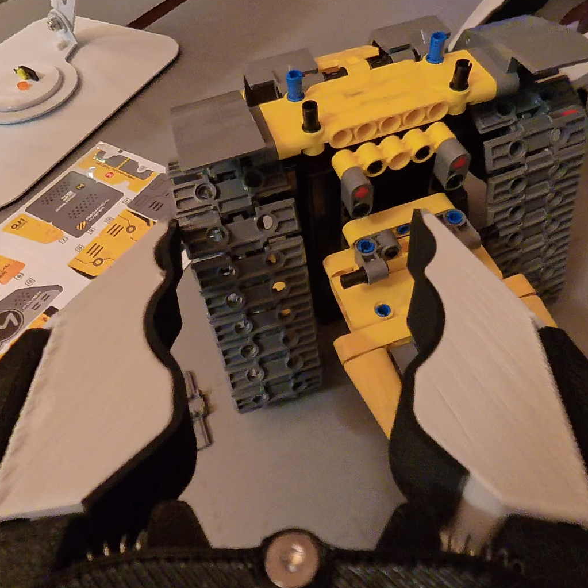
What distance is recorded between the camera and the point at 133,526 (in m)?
0.069

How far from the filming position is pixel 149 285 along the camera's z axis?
10.2 centimetres

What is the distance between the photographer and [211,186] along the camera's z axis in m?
0.132

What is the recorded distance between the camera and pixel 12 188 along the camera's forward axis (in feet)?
1.006

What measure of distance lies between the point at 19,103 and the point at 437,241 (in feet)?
1.180

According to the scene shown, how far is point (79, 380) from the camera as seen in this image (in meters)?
0.081

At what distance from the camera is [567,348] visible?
0.087 m

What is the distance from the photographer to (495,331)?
0.090 meters

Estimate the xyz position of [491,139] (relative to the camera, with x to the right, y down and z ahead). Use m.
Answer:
(0.066, -0.052, 0.149)

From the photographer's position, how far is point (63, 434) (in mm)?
72

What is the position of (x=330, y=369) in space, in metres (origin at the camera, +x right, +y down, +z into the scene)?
(0.018, 0.035, 0.224)

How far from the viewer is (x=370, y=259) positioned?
14.9 cm

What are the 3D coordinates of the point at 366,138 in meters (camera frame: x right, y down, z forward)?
(0.022, -0.048, 0.136)
